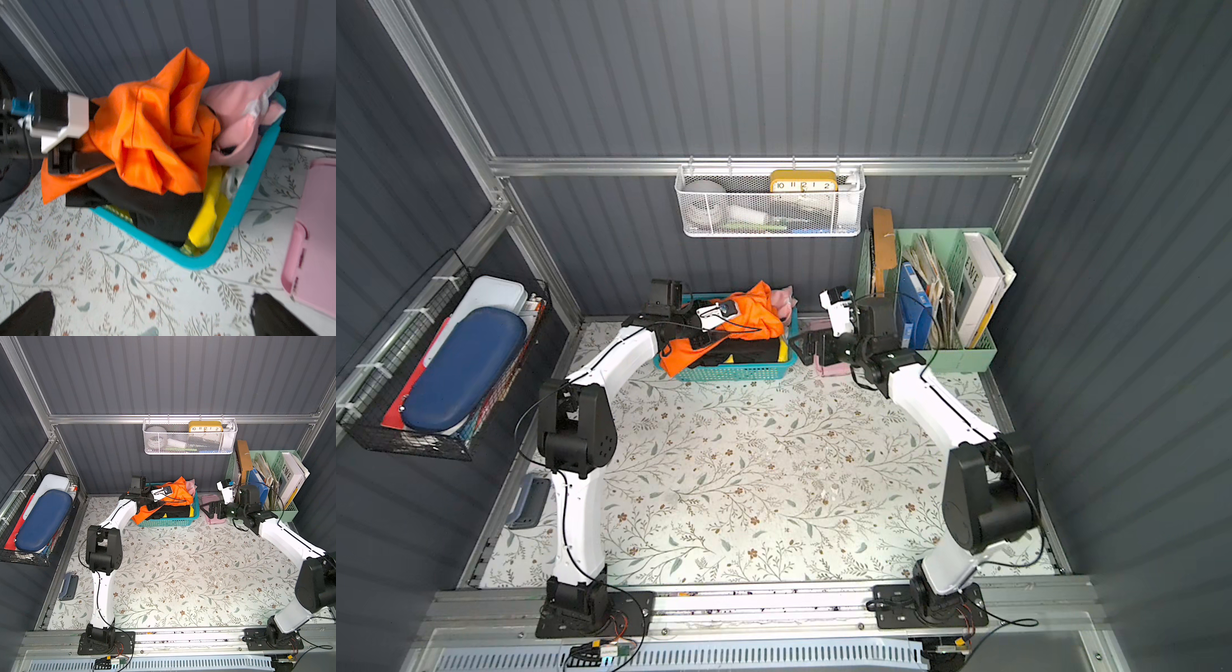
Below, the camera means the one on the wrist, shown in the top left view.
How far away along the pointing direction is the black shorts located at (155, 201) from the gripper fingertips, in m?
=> Estimated 0.145 m.
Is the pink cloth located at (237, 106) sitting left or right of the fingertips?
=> Right.
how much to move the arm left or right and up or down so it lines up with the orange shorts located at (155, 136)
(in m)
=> You'd go 0.001 m to the left and 0.041 m up.
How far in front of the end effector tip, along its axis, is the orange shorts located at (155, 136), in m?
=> The orange shorts located at (155, 136) is 0.120 m ahead.
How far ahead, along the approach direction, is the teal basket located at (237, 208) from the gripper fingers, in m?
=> Looks like 0.141 m.
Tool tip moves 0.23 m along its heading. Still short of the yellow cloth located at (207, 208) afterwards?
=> No.
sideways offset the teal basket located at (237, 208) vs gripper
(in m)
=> 0.092 m to the right, roughly.
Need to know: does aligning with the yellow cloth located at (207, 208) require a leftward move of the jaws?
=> No.
